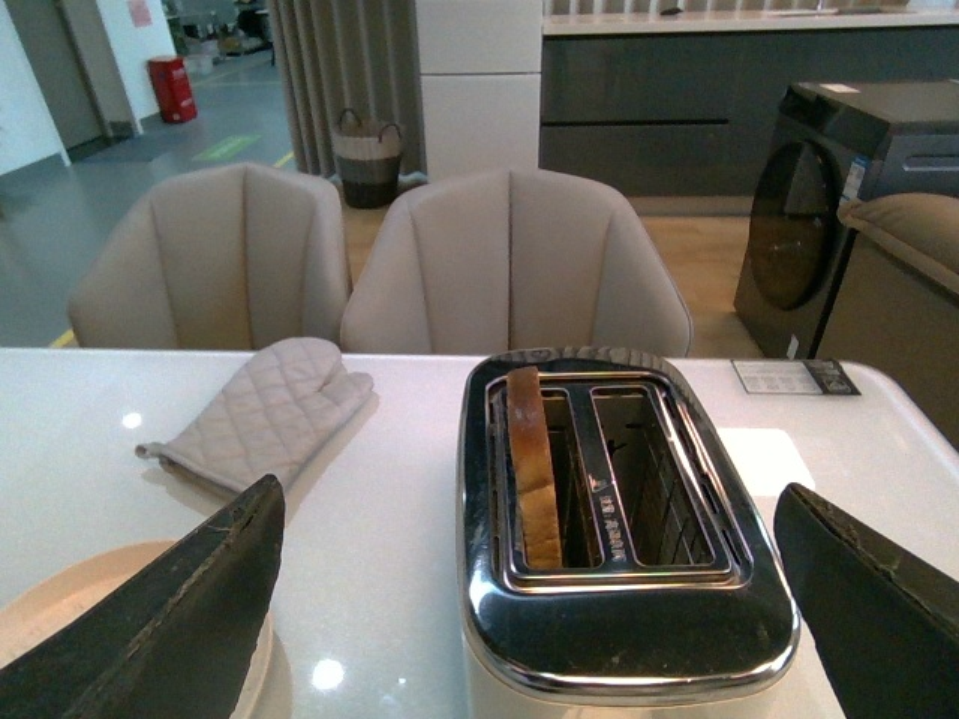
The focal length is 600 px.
Operator check: the bread left or right of TCP?
right
Robot, how far up or down in your own frame do you need to shift to line up with the toaster (cm)? Leave out the unit. Positive means up.
-14.9
How much further along its pointing direction must the tool tip go to reach the level of the bread (cm)? Leave out the unit.
16.4
